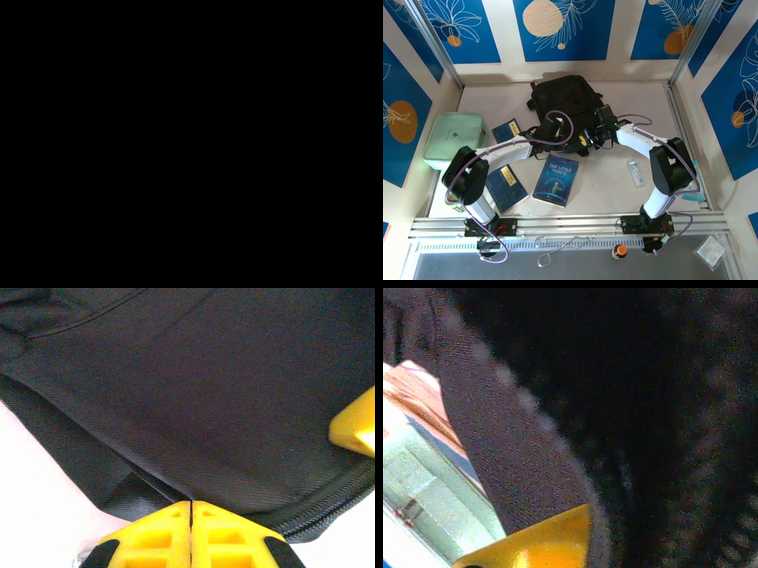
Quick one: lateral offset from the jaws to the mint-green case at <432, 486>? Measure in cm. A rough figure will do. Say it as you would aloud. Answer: left twenty-two centimetres
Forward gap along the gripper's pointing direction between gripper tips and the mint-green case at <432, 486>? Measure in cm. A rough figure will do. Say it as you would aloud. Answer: twenty-nine centimetres
